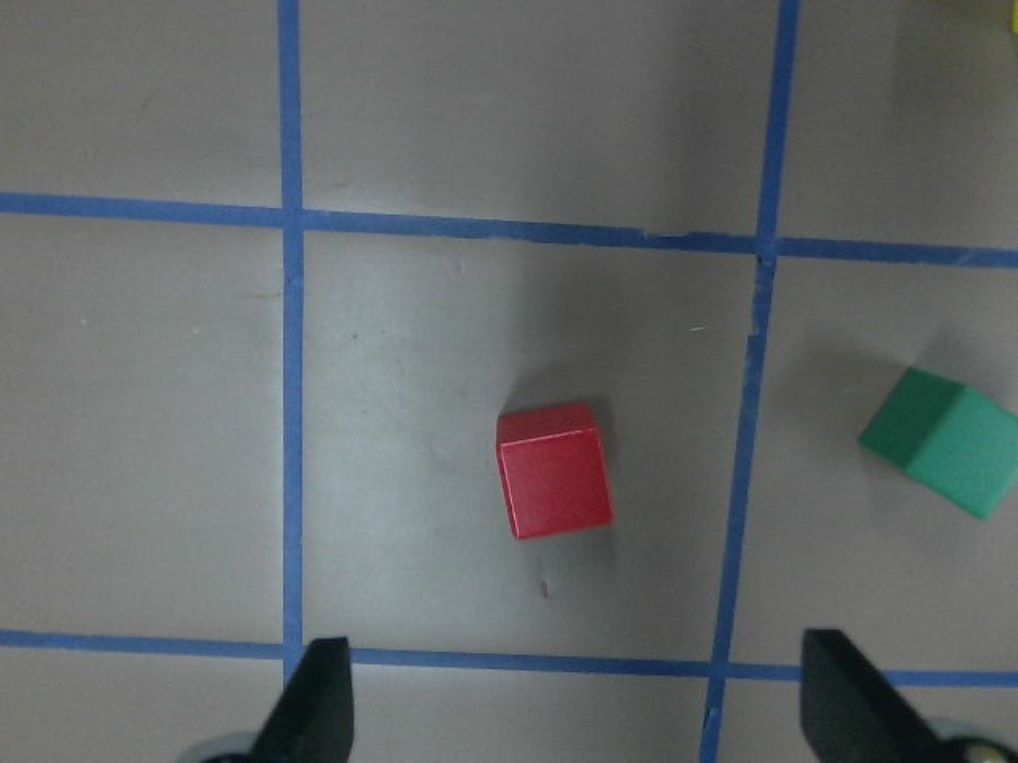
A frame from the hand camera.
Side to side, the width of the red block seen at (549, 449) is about 5 cm.
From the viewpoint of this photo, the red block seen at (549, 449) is 35 cm away.
